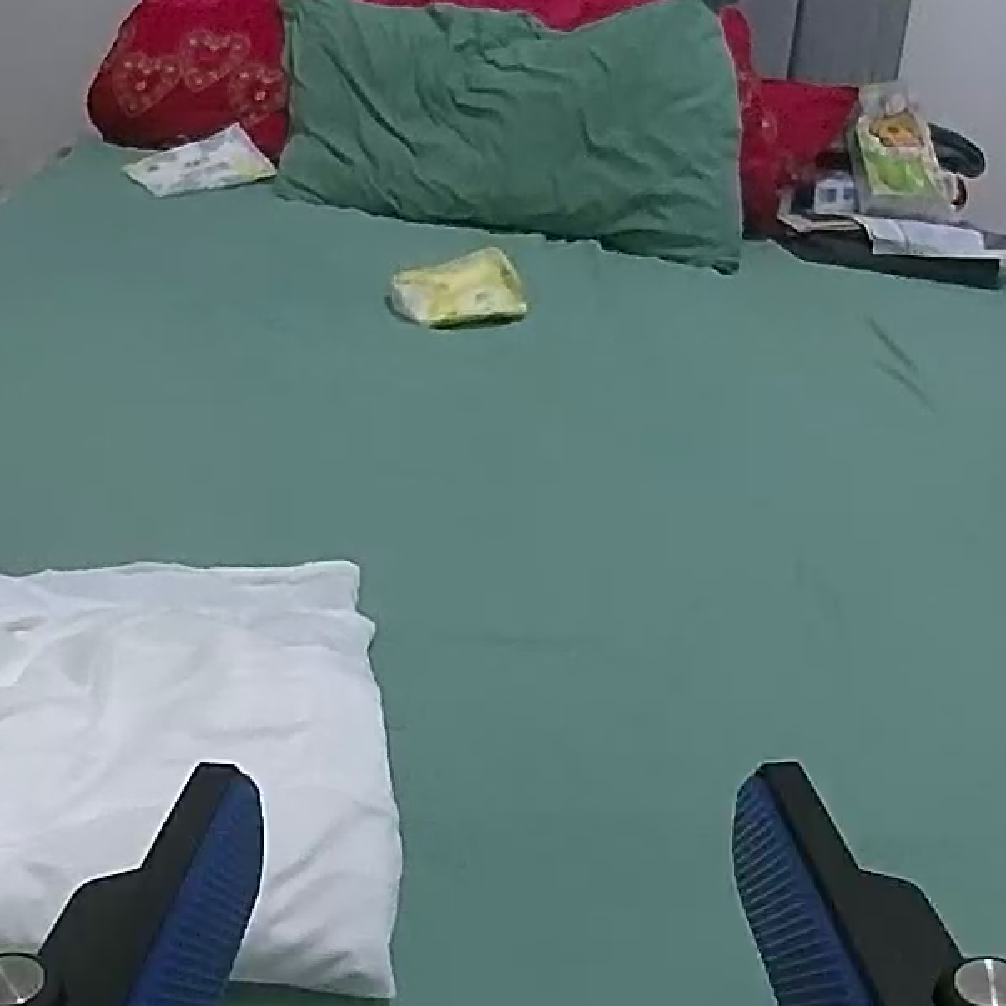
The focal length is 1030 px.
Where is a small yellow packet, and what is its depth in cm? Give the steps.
Location: (462, 291)
Opposite edges: (394, 313), (522, 278)
Span in the image = sqrt((522 - 394)^2 + (313 - 278)^2) = 133 px
Real span: about 12.5 cm
Distance = focal length * real span / span in the image = 1030 * 12.5 / 133 = 96.8 cm
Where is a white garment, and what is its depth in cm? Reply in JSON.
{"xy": [87, 758], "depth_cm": 33.9}
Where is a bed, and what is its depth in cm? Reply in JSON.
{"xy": [679, 491], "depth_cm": 68.2}
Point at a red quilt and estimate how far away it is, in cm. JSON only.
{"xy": [246, 7], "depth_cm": 136.2}
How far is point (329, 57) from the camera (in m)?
1.30
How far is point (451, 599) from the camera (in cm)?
54.5
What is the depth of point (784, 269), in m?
1.27
